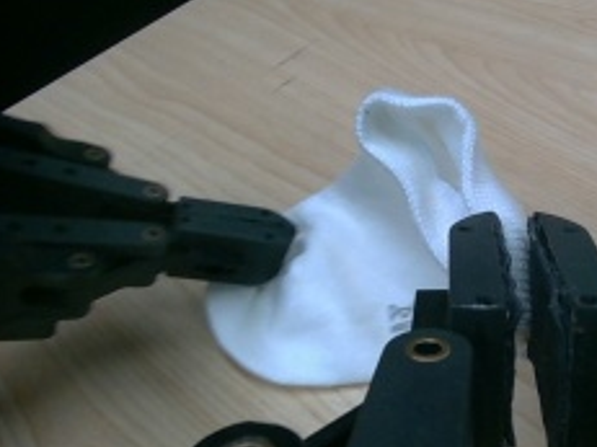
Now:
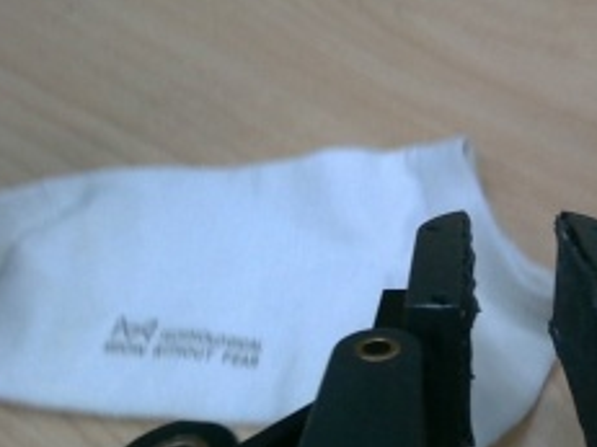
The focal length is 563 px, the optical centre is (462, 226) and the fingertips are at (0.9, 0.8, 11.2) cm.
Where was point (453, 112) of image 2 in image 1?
out of view
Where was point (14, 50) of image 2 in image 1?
[246, 118]
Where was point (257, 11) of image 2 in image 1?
[447, 88]
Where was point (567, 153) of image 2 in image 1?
out of view
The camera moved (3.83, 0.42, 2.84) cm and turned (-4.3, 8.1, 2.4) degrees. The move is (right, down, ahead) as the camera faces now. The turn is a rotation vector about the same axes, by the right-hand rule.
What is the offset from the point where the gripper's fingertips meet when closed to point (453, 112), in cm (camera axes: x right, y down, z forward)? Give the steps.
In image 1: out of view, so can't triangulate
Depth ≈ 18.6 cm
Right of the camera = (x - centre x) × depth / focal length = (453 - 462) × 18.6 / 563 = -0.3 cm
Down from the camera = (y - centre y) × depth / focal length = (112 - 226) × 18.6 / 563 = -3.8 cm
From the fingertips = (right, down, depth) - fingertips = (-0.3, -3.8, 18.6) - (0.9, 0.8, 11.2) = (-1.2, -4.6, 7.4) cm
Is that point where the fingertips would close? no
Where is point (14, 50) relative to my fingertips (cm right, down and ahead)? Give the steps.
In image 1: (246, 118)
Lens distortion: small
With the camera's turn undone = (246, 118) rotated by (4.3, -8.1, -2.4) degrees = (138, 76)
Disparity in x = 138 - 14 = 124 px
Pixels from centre = 138 - 462 = -324 px
Depth = (focal length × move right - pixels from centre × move ahead) / disparity = (563 × 3.83 - (-324) × 2.84) / 124 = (2156.29 - (-920.16)) / 124 = 3076.45 / 124 = 24.8 cm
Right of the camera ≈ -20.0 cm
Down from the camera ≈ -7.9 cm
From the fingertips = (right, down, depth) - fingertips = (-20.0, -7.9, 24.8) - (0.9, 0.8, 11.2) = (-20.9, -8.7, 13.6) cm
Is that point where the fingertips would close? no
